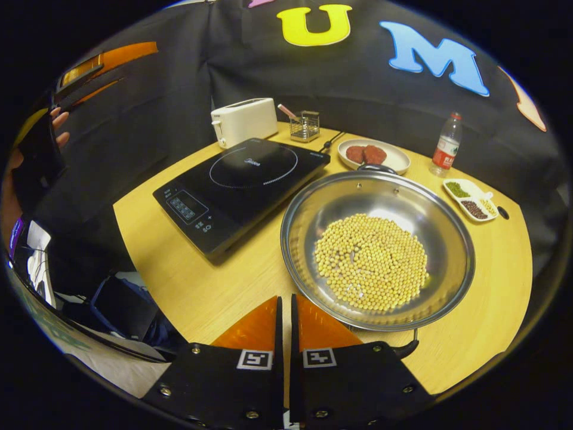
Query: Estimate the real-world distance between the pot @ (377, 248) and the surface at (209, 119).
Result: approx. 102 cm
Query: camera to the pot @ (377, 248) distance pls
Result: approx. 27 cm
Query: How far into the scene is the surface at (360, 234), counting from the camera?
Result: approx. 29 cm
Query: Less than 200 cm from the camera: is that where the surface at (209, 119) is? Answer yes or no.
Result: yes
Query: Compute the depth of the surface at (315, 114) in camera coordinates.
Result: approx. 60 cm
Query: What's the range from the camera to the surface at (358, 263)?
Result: approx. 26 cm
